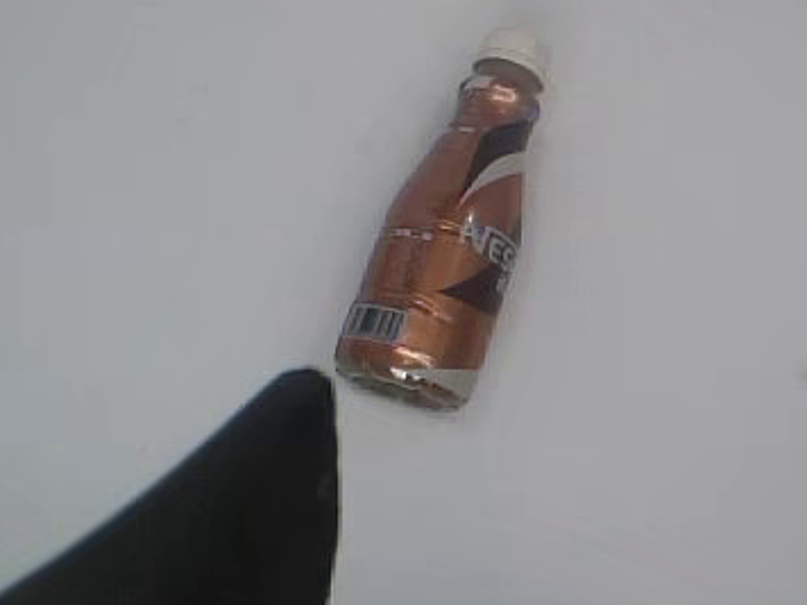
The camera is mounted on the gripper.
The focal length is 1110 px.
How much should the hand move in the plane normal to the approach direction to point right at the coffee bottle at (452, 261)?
left 0.052 m, then down 0.124 m
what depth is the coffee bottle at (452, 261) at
0.438 m
